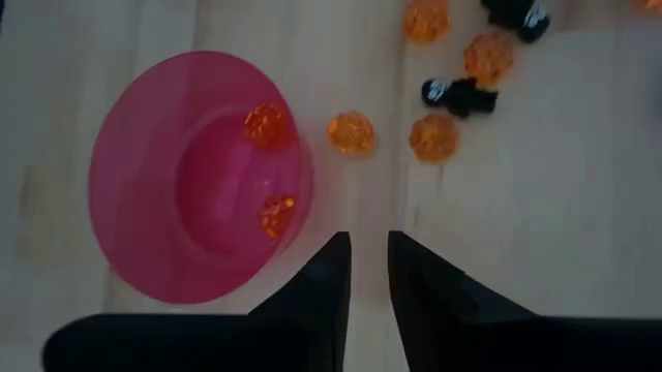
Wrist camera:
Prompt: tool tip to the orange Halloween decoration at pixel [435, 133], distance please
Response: 83 mm

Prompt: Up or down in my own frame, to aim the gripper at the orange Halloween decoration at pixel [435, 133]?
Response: up

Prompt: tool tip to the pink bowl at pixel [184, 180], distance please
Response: 142 mm

